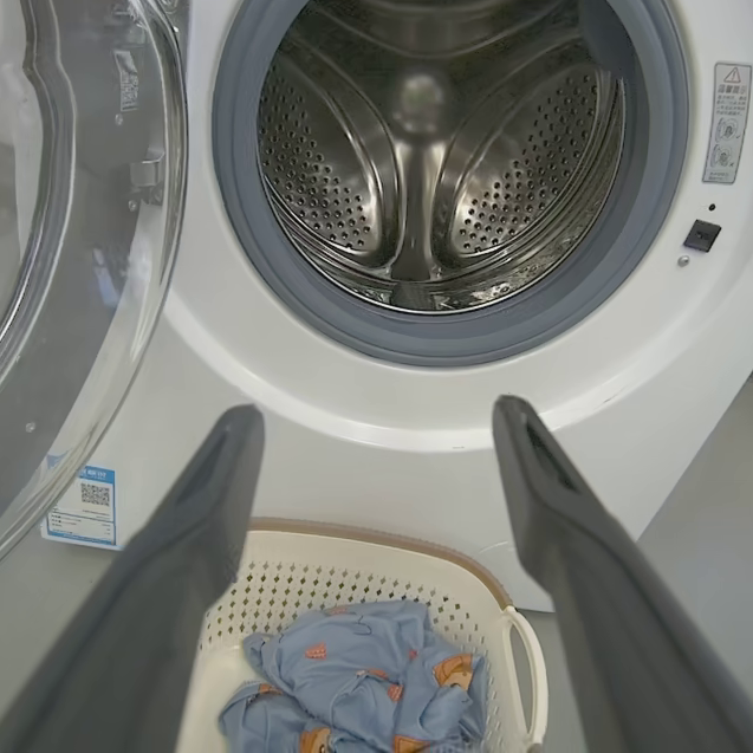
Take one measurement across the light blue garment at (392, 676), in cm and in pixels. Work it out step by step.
Physical size ≈ 18.0 cm
Edge pixels: (263, 676), (485, 676)
Size in pixels = 485 - 263 = 222 px
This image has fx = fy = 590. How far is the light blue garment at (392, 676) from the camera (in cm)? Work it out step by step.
Distance from the camera = focal length * physical size / size in pixels = 590 * 18.0 / 222 = 47.8 cm
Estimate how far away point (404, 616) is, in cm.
50.6
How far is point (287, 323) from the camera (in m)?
0.451
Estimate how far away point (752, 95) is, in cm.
37.4
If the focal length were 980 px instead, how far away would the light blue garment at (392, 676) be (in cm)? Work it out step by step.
Distance from the camera = focal length * physical size / size in pixels = 980 * 18.0 / 222 = 79.5 cm
